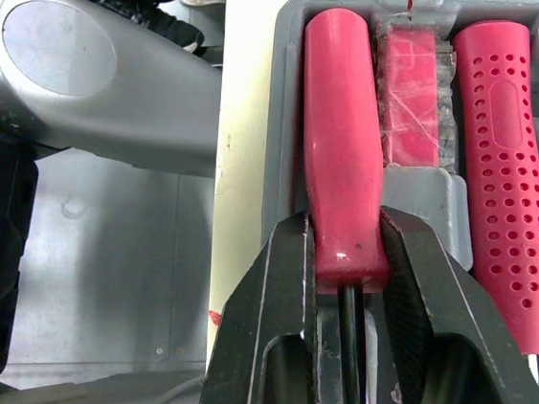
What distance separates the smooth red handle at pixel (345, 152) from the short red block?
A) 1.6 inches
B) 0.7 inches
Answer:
A) 1.6 inches
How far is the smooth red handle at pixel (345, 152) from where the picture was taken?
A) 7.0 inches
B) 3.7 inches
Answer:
B) 3.7 inches
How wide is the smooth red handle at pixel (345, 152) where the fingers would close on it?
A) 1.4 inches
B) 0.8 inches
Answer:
B) 0.8 inches
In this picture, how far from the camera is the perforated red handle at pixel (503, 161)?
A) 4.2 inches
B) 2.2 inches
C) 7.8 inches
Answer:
A) 4.2 inches
